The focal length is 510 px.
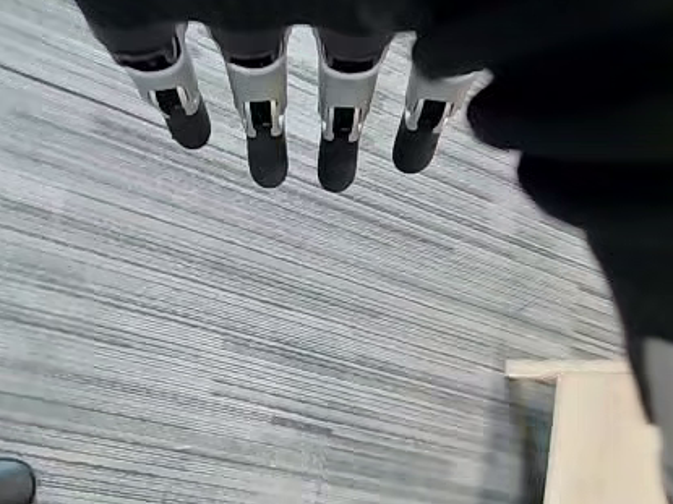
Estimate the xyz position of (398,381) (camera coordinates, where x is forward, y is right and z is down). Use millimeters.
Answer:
(689, 85, 179)

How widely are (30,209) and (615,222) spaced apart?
0.586m

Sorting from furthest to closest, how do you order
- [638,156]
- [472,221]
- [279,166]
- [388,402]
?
1. [472,221]
2. [388,402]
3. [279,166]
4. [638,156]

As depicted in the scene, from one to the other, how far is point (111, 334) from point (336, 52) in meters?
0.491

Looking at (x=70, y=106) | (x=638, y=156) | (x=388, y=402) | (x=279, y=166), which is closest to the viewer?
(x=638, y=156)

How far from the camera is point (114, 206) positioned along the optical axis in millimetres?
569

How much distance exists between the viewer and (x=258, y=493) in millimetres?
569

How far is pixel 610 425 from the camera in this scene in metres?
0.625

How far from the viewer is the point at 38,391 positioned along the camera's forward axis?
1.624 feet

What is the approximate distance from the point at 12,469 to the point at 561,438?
0.645 m

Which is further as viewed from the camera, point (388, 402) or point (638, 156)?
point (388, 402)

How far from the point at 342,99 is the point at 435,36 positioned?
0.306 ft

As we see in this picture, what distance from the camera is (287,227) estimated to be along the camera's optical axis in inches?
26.20

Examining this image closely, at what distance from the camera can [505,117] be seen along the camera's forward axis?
7.3 centimetres

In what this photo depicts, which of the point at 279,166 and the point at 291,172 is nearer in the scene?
the point at 279,166

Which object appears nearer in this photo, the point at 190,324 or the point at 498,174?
the point at 190,324

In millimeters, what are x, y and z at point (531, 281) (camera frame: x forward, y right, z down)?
(860, 326, 50)

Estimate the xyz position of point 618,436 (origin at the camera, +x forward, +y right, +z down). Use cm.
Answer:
(61.2, 33.7, 22.2)

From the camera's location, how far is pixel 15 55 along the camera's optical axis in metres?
0.560

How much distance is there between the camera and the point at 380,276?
2.343ft

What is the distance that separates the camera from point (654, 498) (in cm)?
54.5

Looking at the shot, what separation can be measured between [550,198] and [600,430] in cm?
66.7

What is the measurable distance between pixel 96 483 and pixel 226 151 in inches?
16.19
